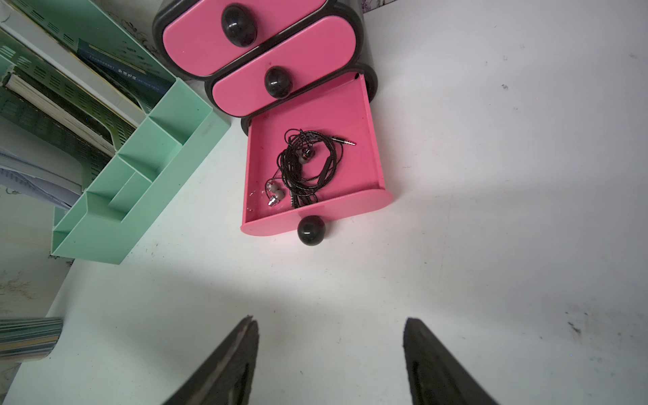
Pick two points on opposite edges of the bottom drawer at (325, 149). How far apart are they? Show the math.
Real size ≈ 17.1 cm
Endpoints: (246, 169), (375, 138)
Apparent size = √((375 − 246)² + (169 − 138)²) = 133 px
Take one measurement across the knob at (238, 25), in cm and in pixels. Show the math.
Real size ≈ 2.8 cm
Endpoints: (223, 32), (253, 19)
Apparent size = √((253 − 223)² + (32 − 19)²) = 33 px
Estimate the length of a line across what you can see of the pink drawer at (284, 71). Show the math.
Real size ≈ 18.0 cm
Endpoints: (221, 109), (353, 30)
Apparent size = √((353 − 221)² + (109 − 30)²) = 154 px
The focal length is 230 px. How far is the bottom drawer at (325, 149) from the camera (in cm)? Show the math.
Distance = focal length × real size / apparent size = 230 × 17.1 / 133 = 29.6 cm
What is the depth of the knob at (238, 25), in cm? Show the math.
Distance = focal length × real size / apparent size = 230 × 2.8 / 33 = 19.5 cm
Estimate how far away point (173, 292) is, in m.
0.34
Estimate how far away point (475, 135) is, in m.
0.23
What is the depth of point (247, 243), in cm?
31.1
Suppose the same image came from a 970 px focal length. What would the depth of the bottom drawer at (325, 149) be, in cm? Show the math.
Distance = focal length × real size / apparent size = 970 × 17.1 / 133 = 124.7 cm
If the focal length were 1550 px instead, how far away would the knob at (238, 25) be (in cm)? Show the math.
Distance = focal length × real size / apparent size = 1550 × 2.8 / 33 = 131.5 cm
